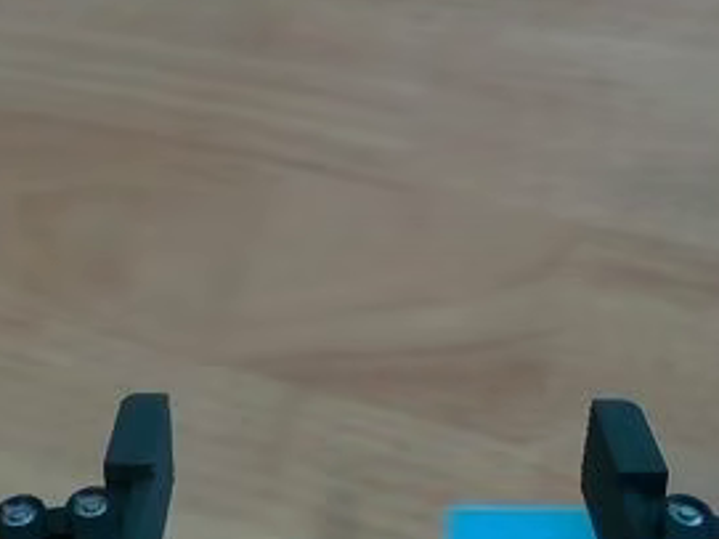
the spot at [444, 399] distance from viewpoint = 33 centimeters.
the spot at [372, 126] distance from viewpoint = 37 centimeters.
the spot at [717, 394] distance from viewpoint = 31 centimeters.
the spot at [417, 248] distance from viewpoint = 35 centimeters.
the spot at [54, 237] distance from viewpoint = 38 centimeters.
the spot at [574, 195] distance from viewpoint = 35 centimeters.
